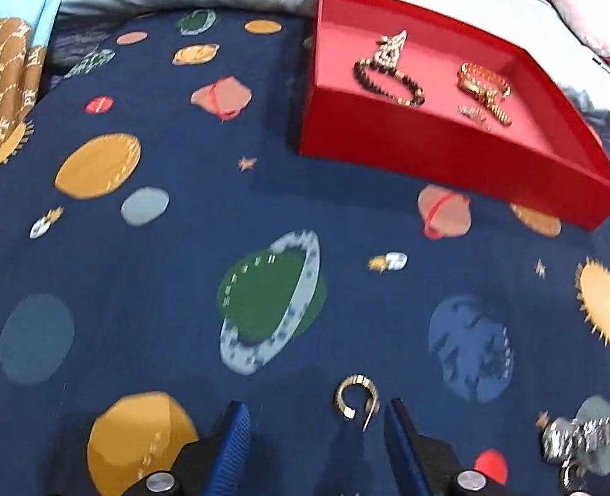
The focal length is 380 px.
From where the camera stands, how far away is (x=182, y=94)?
24.4cm

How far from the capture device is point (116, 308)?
0.15 m

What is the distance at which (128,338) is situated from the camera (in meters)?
0.14

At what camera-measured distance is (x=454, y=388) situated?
0.507 ft

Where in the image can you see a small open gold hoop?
[356,397]

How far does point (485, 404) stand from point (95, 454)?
0.17 metres

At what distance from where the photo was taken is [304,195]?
0.664 feet

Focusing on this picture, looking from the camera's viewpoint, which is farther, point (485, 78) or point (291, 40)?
point (485, 78)

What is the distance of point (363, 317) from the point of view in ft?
0.55

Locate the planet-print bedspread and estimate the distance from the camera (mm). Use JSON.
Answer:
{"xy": [251, 303], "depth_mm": 161}

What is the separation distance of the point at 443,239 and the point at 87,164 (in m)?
0.21

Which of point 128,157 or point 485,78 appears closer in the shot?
point 128,157

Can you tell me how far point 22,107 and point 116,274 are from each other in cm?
23.8

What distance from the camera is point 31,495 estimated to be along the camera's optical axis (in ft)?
0.31

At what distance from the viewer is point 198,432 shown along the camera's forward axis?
0.13 meters

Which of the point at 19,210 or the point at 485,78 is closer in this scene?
the point at 19,210

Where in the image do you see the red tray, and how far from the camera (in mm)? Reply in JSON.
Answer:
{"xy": [445, 153], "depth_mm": 208}

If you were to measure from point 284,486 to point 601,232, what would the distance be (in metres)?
0.31

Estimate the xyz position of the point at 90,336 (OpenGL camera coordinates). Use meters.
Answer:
(-0.090, -0.034, -0.139)

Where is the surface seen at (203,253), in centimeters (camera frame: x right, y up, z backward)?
(-4.7, -0.2, -17.2)
